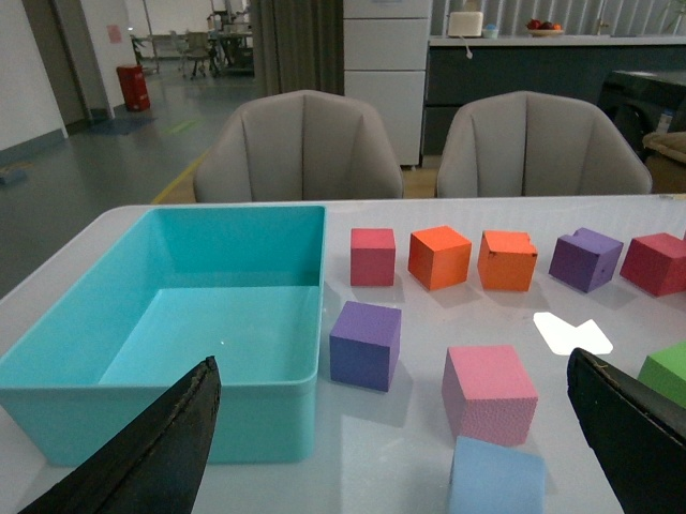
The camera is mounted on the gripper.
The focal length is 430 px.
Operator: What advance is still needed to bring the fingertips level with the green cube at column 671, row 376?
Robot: 18.3 centimeters
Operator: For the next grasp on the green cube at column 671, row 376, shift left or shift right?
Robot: right
